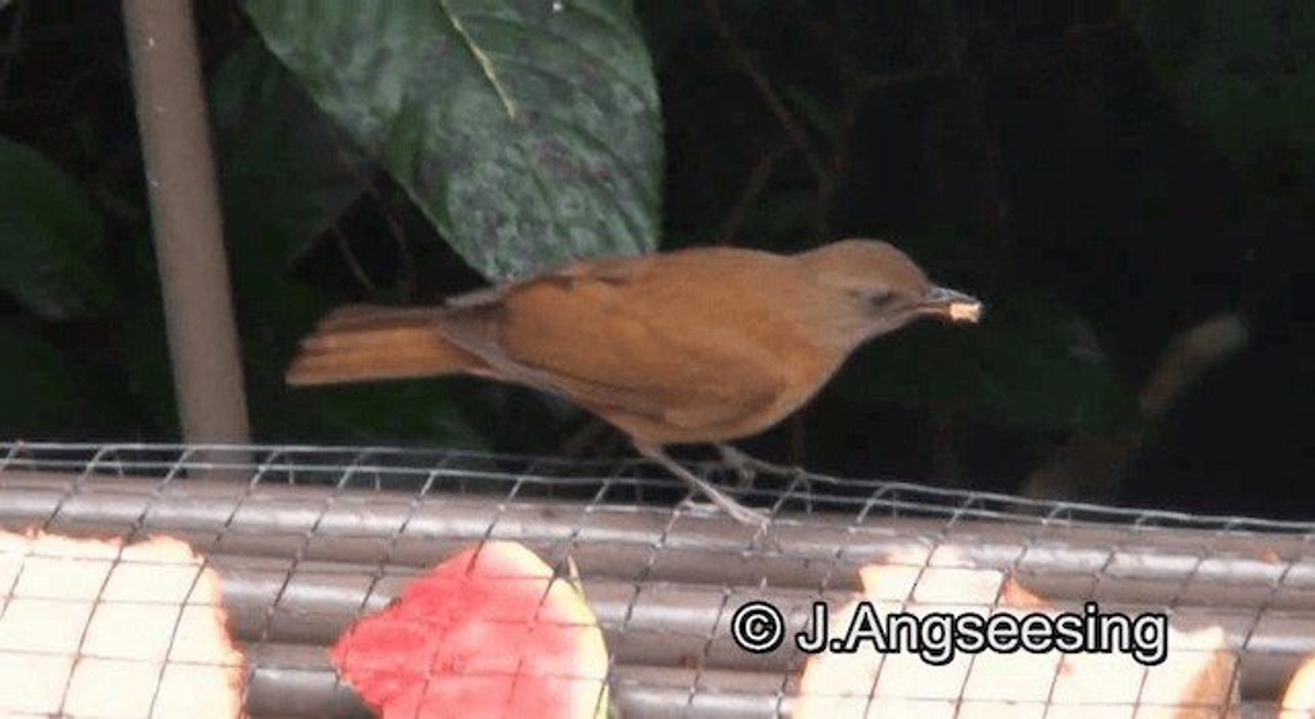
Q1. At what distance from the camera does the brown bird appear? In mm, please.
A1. roughly 1161 mm

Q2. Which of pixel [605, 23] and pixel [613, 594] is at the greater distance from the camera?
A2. pixel [605, 23]

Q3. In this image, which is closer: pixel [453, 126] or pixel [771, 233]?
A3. pixel [453, 126]

